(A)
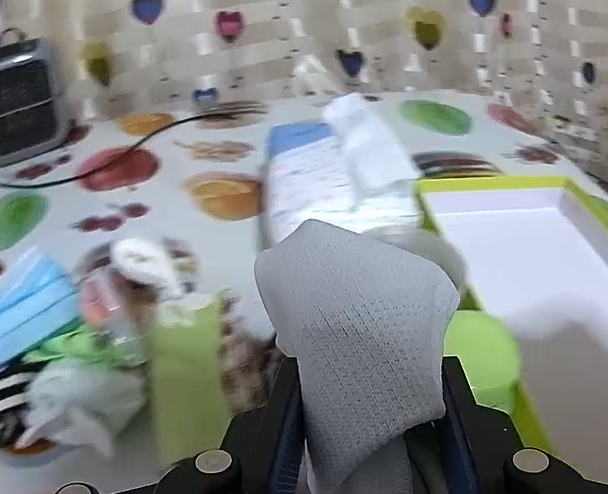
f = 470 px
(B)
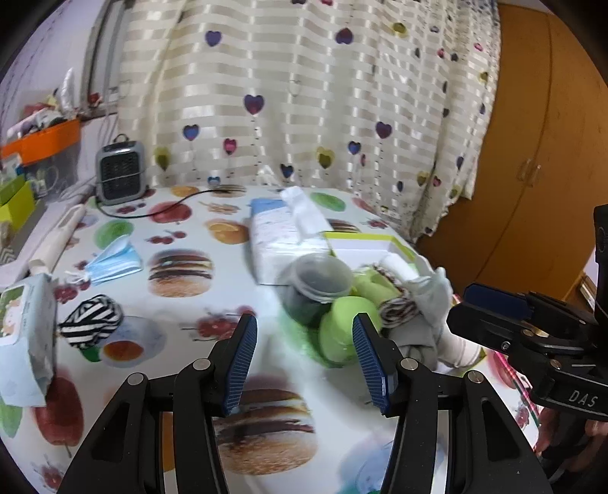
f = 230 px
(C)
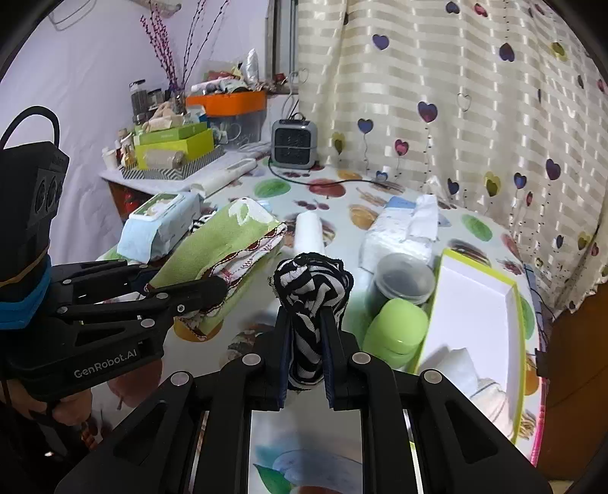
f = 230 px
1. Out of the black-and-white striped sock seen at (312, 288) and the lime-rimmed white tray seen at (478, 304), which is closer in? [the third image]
the black-and-white striped sock
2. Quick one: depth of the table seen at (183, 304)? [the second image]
about 24.4 centimeters
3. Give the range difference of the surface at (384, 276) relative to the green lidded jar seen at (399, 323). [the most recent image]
about 4.6 centimeters
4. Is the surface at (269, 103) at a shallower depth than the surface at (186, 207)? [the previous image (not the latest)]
no
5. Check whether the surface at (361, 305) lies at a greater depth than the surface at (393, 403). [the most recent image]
yes
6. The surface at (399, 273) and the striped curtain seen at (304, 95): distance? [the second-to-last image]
about 55.9 centimeters
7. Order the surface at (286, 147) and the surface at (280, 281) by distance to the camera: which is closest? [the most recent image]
the surface at (280, 281)
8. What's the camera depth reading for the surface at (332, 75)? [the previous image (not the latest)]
about 53.1 centimeters
